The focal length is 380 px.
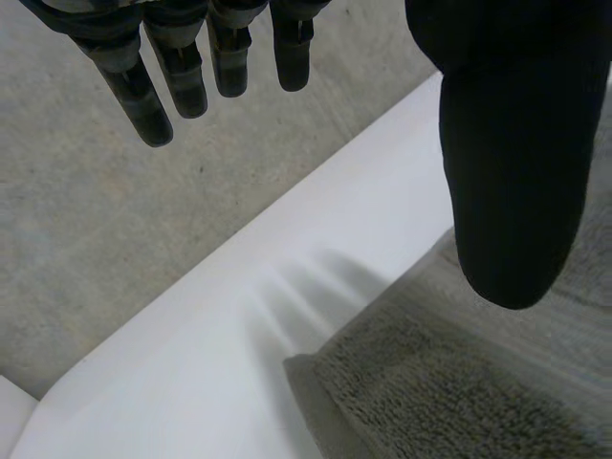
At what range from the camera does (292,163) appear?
22.02 inches

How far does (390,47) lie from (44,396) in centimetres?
69.2

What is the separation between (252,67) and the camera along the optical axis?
1.688 feet

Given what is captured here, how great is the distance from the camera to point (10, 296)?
46.8 cm

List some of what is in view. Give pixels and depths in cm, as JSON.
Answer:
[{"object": "grey wall", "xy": [97, 211], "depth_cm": 48.2}]

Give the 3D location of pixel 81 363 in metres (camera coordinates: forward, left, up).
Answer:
(0.492, 0.298, -0.174)

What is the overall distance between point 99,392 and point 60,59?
37.9 cm

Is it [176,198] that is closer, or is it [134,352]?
[134,352]

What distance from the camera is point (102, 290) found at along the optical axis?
0.50 m

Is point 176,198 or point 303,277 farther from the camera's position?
point 176,198

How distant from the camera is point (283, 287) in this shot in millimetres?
325

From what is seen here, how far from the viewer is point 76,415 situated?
0.36 meters

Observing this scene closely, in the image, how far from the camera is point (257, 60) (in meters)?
0.52

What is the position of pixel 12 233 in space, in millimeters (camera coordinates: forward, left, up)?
(456, 361, -1)

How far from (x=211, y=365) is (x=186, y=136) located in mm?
329

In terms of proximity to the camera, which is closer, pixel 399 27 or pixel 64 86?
pixel 64 86

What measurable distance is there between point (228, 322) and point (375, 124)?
0.38 meters

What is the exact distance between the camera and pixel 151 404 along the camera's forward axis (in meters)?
0.29
